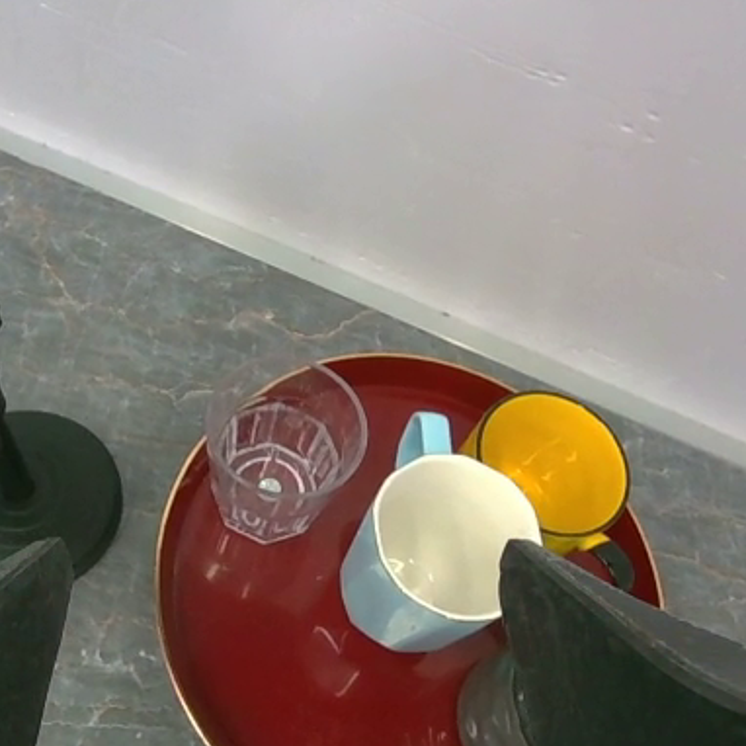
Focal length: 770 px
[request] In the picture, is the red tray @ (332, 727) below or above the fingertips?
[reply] below
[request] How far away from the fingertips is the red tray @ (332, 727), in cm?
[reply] approximately 29.6 centimetres
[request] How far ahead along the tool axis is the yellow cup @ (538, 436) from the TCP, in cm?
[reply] approximately 21.6 centimetres
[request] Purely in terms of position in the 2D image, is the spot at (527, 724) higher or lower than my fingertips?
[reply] lower
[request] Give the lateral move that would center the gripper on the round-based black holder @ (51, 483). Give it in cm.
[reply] left: 13.5 centimetres
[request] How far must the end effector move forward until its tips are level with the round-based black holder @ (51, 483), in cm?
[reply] approximately 19.1 centimetres
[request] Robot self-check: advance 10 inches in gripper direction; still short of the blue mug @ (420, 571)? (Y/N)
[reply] N
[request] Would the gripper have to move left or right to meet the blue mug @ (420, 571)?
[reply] right
